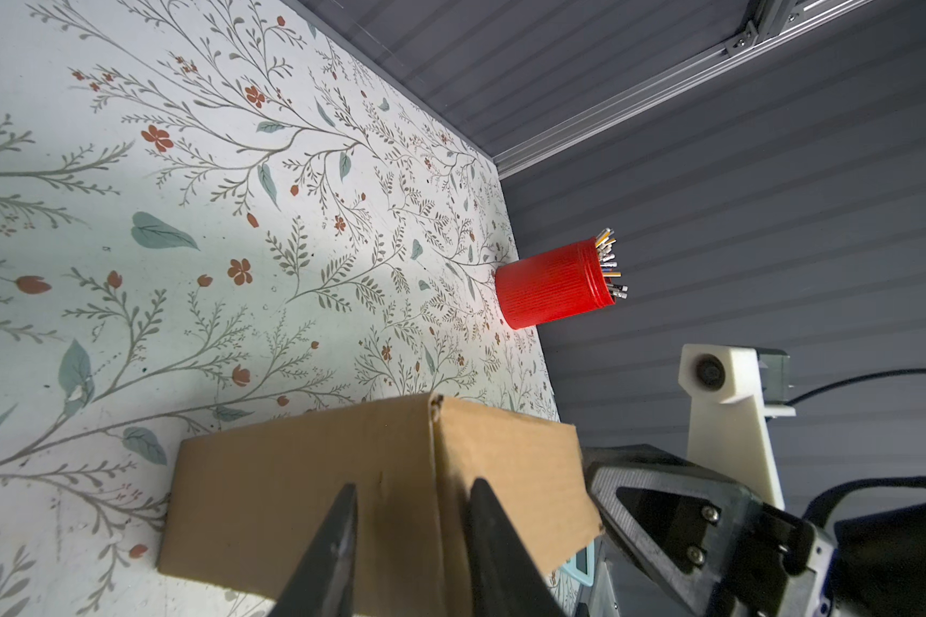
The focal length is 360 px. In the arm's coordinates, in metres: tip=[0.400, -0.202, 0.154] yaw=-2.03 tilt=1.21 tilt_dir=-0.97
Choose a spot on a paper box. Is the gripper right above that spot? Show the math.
Paper box: pixel (287, 486)
Spot straight below the gripper: (408, 505)
Gap right in the image ≈ -0.003 m
Gap up in the image ≈ 0.005 m
Image right, in the arm's axes = (cos(yaw), sin(yaw)) = (cos(-2.03), sin(-2.03)) = (-0.443, -0.896)
Image up, in the arm's axes = (-sin(yaw), cos(yaw)) = (0.896, -0.443)
Move = gap right × image right + gap up × image up = -0.003 × (-0.443, -0.896) + 0.005 × (0.896, -0.443) = (0.006, 0.000) m
New position = tip + move = (0.400, -0.202) + (0.006, 0.000) = (0.406, -0.202) m
Distance to move = √(0.006² + 0.000²) = 0.006 m
Lined up (within 0.02 m)? 0.006 < 0.02, so yes
